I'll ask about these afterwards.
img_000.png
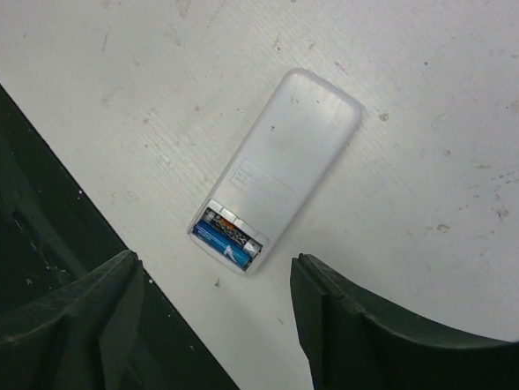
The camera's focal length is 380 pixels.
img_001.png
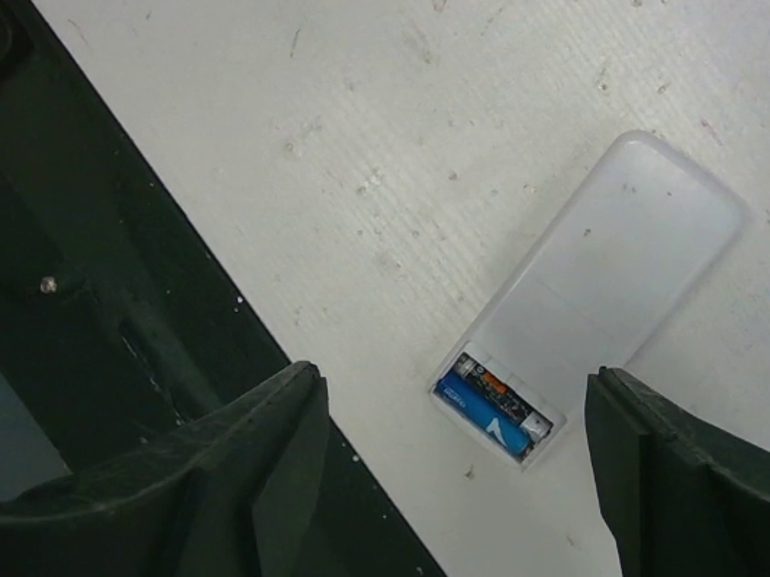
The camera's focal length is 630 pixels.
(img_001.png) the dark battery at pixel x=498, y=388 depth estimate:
24.5 cm
